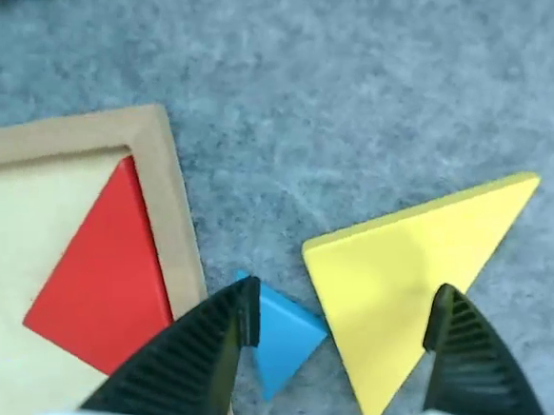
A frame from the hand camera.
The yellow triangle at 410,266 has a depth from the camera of 0.125 m.
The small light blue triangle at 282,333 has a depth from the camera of 0.134 m.
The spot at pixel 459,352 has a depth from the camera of 0.091 m.
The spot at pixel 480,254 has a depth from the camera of 0.122 m.
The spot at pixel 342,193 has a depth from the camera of 0.129 m.
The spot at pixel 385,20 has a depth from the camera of 0.114 m.
